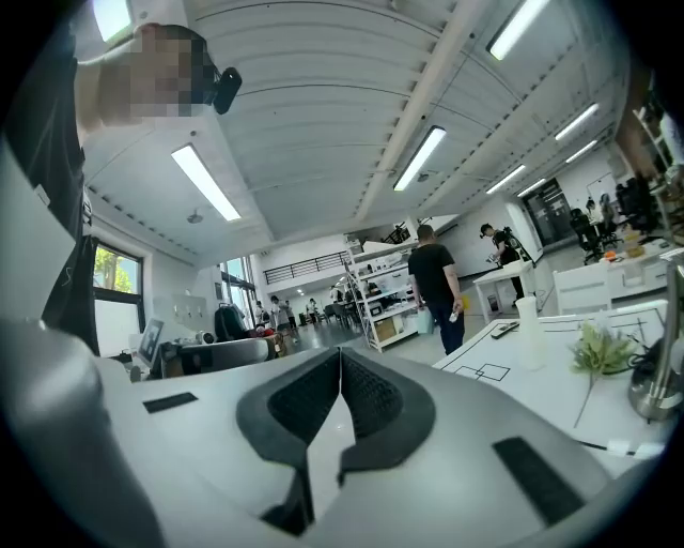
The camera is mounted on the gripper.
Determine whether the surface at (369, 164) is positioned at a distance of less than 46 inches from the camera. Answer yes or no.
No
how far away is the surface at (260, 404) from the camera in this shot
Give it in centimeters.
6.0 centimeters
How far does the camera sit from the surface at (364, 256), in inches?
124.6 inches
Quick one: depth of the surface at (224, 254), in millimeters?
2991 millimeters
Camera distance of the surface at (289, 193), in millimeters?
2303 millimeters
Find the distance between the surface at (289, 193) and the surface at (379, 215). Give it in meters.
2.402 meters
